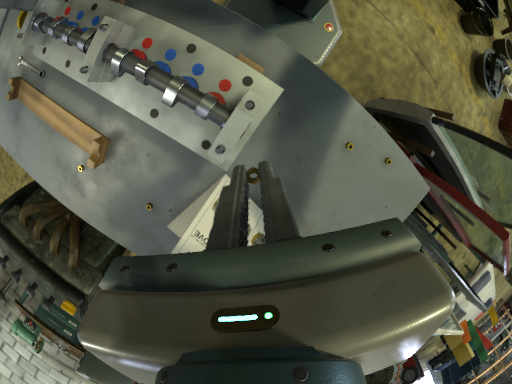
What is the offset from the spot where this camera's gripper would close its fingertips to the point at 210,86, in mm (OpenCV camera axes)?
(-53, -111, 27)

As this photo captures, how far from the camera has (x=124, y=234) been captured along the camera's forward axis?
1.546 ft

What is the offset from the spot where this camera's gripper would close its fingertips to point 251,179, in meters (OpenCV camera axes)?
(-0.002, 0.005, -0.001)

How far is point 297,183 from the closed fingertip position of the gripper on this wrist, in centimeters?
22.8

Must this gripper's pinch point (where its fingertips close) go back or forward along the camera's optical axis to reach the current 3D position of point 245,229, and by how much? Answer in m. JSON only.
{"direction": "back", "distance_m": 0.077}

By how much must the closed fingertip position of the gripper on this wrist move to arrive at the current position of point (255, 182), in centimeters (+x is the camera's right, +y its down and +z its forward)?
(0.2, 0.8, -0.5)

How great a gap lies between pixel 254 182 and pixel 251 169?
13 millimetres

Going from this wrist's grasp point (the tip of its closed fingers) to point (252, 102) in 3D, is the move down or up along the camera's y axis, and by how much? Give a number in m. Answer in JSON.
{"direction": "up", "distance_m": 0.074}

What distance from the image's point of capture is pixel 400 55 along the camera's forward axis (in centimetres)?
98.4

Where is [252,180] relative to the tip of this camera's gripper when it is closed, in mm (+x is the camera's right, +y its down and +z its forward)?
(-1, 6, -3)

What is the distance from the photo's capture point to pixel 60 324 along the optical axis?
1192mm

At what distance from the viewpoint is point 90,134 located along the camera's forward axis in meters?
0.349

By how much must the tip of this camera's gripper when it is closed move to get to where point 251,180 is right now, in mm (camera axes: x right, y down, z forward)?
(-2, 6, -4)

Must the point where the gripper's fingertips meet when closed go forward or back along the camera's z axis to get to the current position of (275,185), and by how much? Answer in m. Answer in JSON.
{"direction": "back", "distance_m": 0.060}

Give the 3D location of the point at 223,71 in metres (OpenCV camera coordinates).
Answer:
(-0.039, -0.144, 0.227)

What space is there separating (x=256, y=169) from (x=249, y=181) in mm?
13

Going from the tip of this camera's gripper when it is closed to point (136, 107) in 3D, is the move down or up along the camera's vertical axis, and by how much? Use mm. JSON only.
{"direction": "up", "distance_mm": 96}

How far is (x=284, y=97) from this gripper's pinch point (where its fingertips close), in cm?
20.9

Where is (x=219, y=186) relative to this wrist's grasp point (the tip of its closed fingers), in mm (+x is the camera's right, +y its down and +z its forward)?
(-64, 7, 175)
